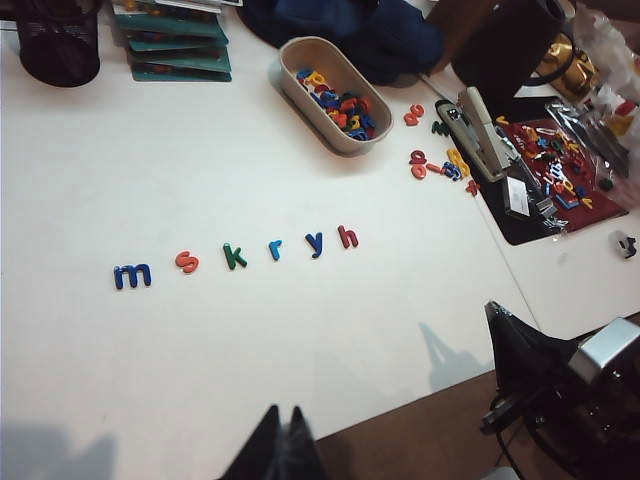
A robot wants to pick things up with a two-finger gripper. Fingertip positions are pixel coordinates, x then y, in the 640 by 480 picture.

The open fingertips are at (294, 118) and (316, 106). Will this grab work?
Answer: Yes

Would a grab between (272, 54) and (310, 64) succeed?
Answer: No

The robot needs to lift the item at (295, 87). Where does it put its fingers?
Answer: [[272, 46], [304, 75]]

